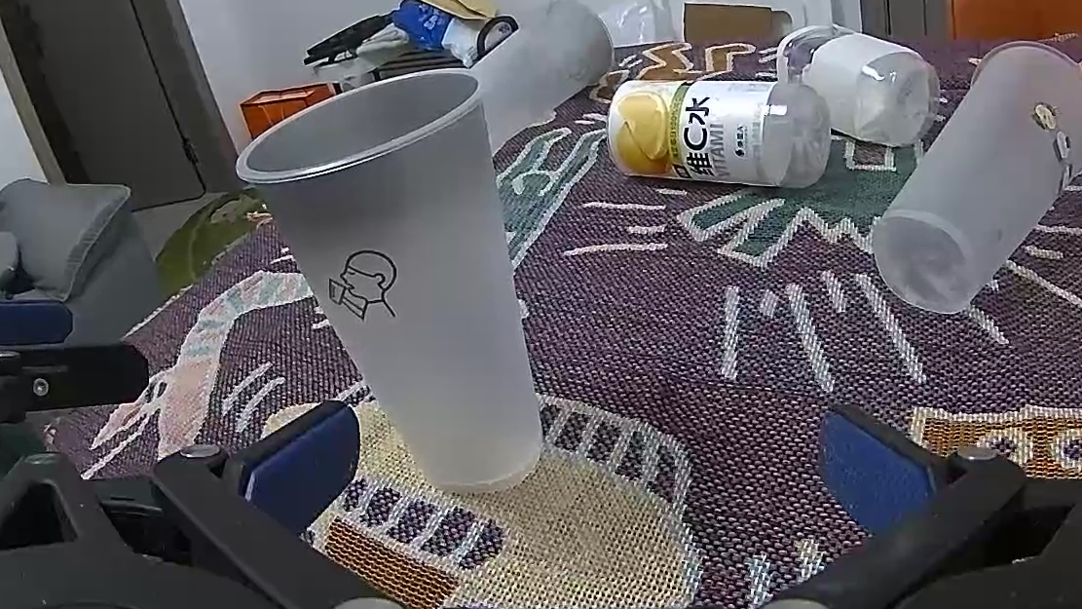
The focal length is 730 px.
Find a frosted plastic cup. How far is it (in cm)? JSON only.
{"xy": [376, 182], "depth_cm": 19.1}
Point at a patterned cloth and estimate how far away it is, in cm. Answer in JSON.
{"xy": [695, 323], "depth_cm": 33.3}
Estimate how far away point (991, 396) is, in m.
0.246
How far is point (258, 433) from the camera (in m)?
0.321
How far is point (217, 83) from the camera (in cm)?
260.8
